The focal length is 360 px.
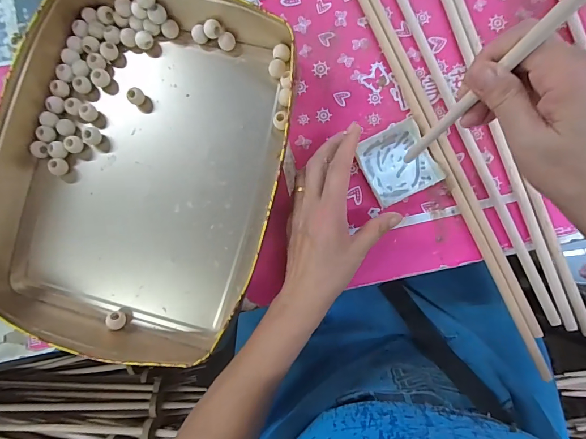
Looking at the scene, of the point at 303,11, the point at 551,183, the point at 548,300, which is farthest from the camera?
the point at 303,11

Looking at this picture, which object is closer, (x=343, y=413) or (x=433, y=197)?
(x=343, y=413)

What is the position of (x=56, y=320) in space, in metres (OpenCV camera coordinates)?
(-0.253, 0.108, 0.376)

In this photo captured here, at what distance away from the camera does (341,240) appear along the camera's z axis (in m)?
0.33

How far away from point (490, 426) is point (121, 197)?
0.41 metres

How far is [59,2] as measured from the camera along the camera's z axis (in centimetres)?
37.5

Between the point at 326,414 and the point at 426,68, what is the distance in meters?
0.38

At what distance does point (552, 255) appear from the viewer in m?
0.38

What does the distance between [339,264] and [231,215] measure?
0.457 feet

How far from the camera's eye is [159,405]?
0.53 meters

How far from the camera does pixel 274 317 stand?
0.33 meters

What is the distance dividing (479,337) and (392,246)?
14.5cm

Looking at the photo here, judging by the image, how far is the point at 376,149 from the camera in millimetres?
402

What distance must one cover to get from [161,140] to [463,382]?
423 millimetres

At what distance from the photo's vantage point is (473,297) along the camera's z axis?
1.439 feet

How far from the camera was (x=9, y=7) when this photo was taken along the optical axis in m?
0.44

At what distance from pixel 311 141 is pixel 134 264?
24.3cm

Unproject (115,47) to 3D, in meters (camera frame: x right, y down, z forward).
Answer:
(-0.204, -0.197, 0.408)

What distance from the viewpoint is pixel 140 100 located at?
1.325ft

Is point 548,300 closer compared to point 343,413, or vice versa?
point 343,413

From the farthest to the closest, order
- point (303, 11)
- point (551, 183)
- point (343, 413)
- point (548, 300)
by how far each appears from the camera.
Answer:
point (303, 11) > point (548, 300) > point (343, 413) > point (551, 183)

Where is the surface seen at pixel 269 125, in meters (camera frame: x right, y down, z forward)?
(-0.027, -0.105, 0.402)

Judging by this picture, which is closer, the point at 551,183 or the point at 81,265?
the point at 551,183
